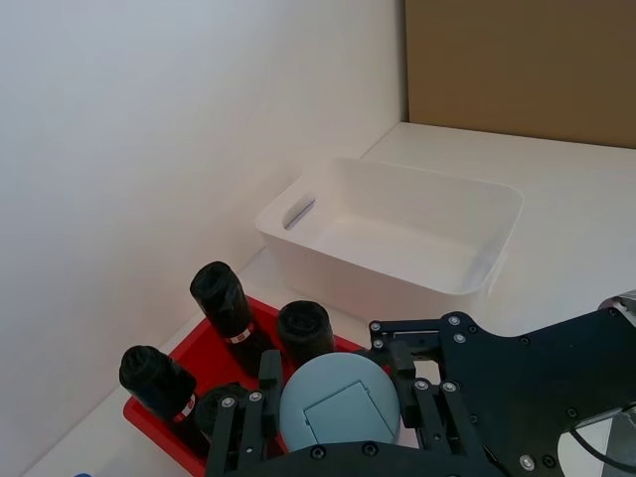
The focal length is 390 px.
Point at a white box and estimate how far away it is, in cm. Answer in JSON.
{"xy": [381, 240], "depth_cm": 61.4}
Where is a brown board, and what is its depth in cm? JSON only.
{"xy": [540, 69], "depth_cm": 71.2}
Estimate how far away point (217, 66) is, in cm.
49.5
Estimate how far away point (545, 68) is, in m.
0.71
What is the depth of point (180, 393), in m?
0.34
